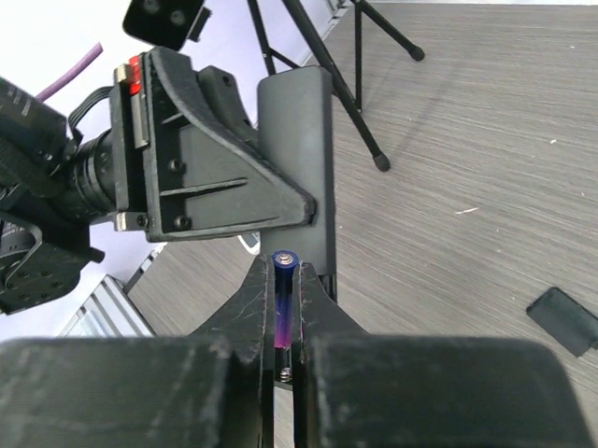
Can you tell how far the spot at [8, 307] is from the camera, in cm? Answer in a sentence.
The distance between the lens and the spot at [8, 307] is 28.7 centimeters.
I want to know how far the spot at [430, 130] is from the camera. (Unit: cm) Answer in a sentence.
The spot at [430, 130] is at a depth of 55.4 centimeters.
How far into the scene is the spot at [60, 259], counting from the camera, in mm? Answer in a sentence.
Measured from the camera, the spot at [60, 259] is 275 millimeters away.
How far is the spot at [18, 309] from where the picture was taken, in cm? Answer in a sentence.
Seen from the camera, the spot at [18, 309] lies at a depth of 29.1 centimeters.
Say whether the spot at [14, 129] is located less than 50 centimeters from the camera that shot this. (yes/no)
yes
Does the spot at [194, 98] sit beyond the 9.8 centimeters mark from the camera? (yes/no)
yes
